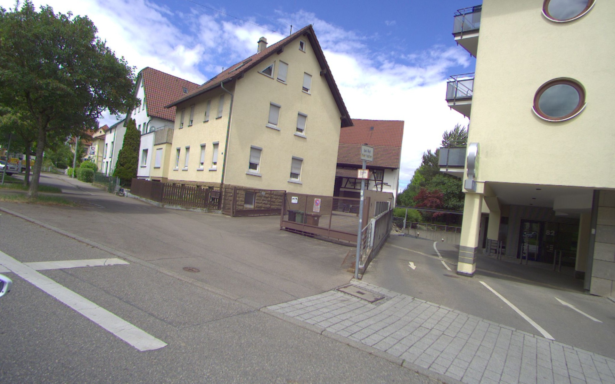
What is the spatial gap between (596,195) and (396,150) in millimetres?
30614

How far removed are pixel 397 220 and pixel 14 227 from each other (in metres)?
28.2

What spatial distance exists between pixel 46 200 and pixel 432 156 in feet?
142

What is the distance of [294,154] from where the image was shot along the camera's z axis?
70.9 ft

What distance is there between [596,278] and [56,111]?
1958 centimetres

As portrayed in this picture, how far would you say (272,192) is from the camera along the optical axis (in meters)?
20.3

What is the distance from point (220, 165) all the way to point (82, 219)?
9503 mm

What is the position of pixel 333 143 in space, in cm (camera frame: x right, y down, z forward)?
(189, -418, 2398)

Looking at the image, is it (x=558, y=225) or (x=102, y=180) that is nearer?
(x=558, y=225)

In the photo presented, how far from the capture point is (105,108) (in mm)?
12893

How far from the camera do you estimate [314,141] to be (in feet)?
74.4

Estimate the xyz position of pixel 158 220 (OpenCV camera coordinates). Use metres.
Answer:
(-5.87, 0.76, 12.32)

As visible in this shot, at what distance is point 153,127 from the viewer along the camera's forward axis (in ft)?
101

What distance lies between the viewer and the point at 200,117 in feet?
72.0

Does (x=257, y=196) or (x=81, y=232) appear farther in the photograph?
(x=257, y=196)

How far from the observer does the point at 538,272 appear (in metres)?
13.5

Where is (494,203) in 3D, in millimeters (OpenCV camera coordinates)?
(9970, 125, 17019)

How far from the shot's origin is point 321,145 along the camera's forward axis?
23168mm

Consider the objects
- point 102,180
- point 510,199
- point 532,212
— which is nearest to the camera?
point 510,199

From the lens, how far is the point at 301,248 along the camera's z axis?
32.7 feet

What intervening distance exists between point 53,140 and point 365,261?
15231 mm

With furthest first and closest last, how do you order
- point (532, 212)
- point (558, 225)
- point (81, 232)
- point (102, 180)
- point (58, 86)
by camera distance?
point (102, 180), point (558, 225), point (532, 212), point (58, 86), point (81, 232)

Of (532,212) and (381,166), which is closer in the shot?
(532,212)
